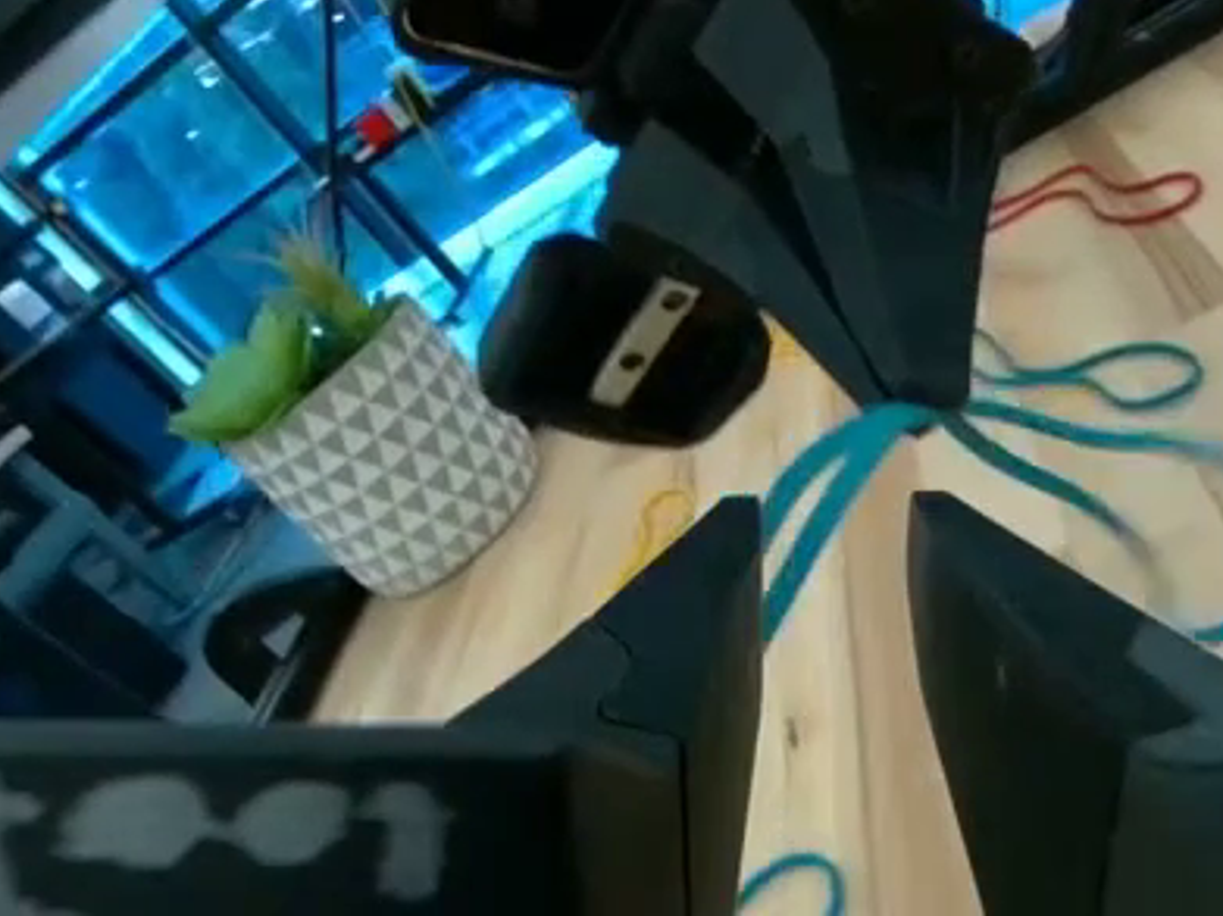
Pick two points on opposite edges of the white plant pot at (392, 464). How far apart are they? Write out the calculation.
Real size ≈ 12.3 cm
Edges: (325, 381), (472, 555)
Apparent size = √((472 − 325)² + (555 − 381)²) = 228 px
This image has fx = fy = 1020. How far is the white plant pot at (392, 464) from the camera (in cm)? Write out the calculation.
Distance = focal length × real size ÷ apparent size = 1020 × 12.3 ÷ 228 = 55.0 cm
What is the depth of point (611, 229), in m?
0.197
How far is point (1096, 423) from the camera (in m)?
0.351
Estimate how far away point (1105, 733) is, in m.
0.061
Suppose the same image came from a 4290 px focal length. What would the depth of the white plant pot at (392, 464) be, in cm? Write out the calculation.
Distance = focal length × real size ÷ apparent size = 4290 × 12.3 ÷ 228 = 231.4 cm
